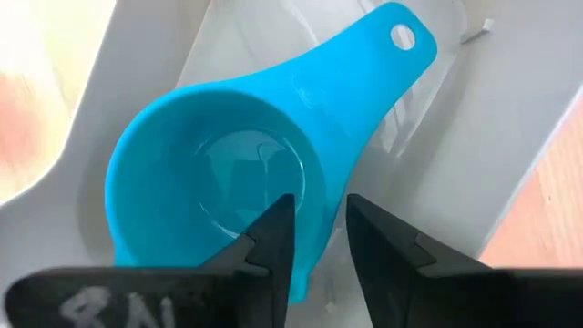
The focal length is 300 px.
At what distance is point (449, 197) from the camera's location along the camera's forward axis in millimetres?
106

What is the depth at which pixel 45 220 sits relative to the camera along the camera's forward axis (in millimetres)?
117

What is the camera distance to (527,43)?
0.323 ft

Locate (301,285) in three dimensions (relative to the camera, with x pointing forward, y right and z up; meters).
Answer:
(0.108, 0.004, -0.044)

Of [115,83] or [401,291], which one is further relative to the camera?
[115,83]

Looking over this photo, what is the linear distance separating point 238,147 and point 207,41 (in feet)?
0.197

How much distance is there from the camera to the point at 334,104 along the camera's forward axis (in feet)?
0.338

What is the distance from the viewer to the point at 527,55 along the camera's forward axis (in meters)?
0.096

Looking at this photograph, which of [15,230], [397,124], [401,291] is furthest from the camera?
[397,124]

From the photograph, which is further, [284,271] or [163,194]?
[163,194]

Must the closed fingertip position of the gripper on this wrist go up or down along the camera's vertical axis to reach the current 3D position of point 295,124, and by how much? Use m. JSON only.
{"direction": "up", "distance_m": 0.032}

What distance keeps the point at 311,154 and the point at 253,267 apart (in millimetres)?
60

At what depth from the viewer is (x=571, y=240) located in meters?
0.151

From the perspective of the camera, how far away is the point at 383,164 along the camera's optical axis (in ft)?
0.514

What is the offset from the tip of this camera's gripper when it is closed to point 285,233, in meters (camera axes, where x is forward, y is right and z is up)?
(-0.024, -0.012, -0.001)

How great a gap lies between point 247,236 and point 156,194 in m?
0.071

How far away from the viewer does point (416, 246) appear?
2.75 inches

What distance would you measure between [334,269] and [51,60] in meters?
0.201

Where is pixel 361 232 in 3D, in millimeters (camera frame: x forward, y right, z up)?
(89, 22, -20)

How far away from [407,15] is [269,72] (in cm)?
5.6

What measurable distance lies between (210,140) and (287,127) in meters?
0.048

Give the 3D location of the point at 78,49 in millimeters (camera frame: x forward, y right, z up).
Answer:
(165, -119, 65)

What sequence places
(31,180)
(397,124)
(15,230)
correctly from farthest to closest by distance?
(31,180)
(397,124)
(15,230)

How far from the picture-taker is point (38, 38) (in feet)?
0.548

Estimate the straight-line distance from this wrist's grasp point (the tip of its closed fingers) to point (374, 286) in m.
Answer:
0.035

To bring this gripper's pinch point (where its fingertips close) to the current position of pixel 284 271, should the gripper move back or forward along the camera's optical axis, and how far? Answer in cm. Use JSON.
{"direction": "back", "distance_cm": 2.2}

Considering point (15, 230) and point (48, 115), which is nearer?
point (15, 230)
